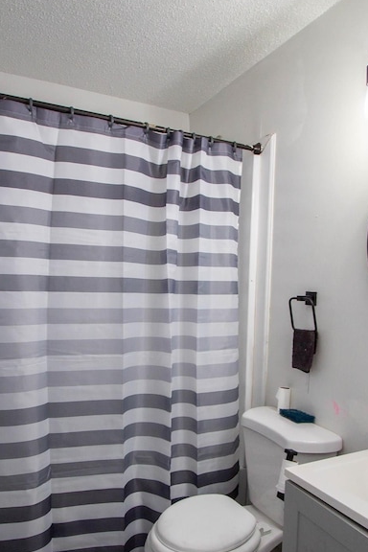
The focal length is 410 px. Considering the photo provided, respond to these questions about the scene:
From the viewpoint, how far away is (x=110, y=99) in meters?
2.49

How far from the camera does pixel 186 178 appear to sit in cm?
194

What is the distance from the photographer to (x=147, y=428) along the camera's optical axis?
182cm

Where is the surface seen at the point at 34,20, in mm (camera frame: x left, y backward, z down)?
(616, -1799, -1044)

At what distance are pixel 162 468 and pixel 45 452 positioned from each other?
0.53 metres

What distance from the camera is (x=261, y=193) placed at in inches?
79.5

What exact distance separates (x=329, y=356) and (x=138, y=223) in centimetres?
97

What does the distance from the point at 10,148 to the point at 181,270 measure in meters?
0.85

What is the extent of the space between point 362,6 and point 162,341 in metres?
1.48

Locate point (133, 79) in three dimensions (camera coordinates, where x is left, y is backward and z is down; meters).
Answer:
(0.26, -2.26, -1.03)

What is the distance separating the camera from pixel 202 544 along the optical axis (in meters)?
1.31

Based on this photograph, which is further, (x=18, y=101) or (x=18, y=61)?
(x=18, y=61)

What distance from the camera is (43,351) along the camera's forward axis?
5.28ft

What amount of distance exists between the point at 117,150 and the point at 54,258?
0.53 metres

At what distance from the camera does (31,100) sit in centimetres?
159

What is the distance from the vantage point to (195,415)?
1868 millimetres

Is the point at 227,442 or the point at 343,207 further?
the point at 227,442

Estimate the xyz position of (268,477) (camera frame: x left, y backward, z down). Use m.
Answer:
(-0.34, -1.55, 0.81)

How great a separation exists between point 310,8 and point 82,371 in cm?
170

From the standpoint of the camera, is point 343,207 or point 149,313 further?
point 149,313

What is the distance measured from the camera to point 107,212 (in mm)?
1750
